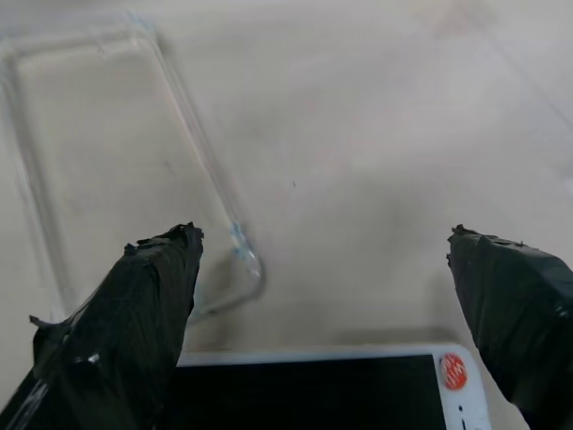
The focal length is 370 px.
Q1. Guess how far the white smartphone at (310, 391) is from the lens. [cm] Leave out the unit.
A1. 10.9

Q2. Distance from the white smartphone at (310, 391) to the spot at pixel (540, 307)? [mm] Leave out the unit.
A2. 69

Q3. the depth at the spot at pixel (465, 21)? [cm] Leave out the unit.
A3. 20.7

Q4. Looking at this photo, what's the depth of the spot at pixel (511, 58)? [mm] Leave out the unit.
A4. 202

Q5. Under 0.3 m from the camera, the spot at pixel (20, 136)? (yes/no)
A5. Yes

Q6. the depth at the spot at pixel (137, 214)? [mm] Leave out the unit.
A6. 126

